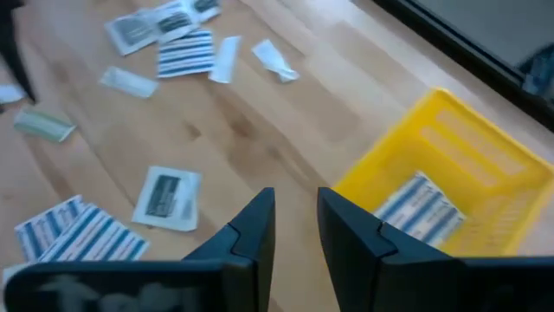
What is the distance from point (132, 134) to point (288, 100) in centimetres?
15.7

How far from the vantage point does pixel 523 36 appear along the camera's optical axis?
32.5cm

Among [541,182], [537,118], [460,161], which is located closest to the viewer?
[541,182]

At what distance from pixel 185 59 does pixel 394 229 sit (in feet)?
0.965

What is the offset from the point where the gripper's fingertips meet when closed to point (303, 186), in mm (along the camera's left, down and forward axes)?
(-14, 10, 147)

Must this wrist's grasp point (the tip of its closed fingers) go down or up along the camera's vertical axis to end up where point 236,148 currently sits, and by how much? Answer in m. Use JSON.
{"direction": "up", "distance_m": 0.025}

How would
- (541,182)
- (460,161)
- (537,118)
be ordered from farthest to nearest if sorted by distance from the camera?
(537,118)
(460,161)
(541,182)

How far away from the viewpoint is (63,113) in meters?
0.276

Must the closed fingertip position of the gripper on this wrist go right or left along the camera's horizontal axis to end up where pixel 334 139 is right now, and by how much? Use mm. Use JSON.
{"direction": "right", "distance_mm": 46}

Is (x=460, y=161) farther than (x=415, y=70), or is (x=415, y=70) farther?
(x=415, y=70)

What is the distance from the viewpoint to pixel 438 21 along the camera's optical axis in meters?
0.319

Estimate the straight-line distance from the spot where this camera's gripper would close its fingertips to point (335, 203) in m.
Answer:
0.021

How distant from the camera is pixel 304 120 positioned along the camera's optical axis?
28.2 centimetres

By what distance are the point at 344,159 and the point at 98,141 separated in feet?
0.770

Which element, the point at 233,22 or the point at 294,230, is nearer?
the point at 294,230

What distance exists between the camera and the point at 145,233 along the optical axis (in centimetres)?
23.5

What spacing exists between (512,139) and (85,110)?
1.247ft

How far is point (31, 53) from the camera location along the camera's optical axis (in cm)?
30.4

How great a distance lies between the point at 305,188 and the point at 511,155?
0.167m

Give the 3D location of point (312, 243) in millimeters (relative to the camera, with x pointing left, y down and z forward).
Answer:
(-31, 75, 237)

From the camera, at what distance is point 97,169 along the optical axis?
10.06 inches

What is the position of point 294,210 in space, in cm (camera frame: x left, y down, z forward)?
(-1.6, 4.8, 24.8)

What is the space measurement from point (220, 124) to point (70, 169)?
0.463ft

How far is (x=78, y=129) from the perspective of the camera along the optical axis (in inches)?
10.64

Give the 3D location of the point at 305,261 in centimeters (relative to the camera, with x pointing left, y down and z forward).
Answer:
(-2.5, 8.7, 23.1)

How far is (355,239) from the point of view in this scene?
0.070 meters

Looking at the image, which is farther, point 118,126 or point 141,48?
point 141,48
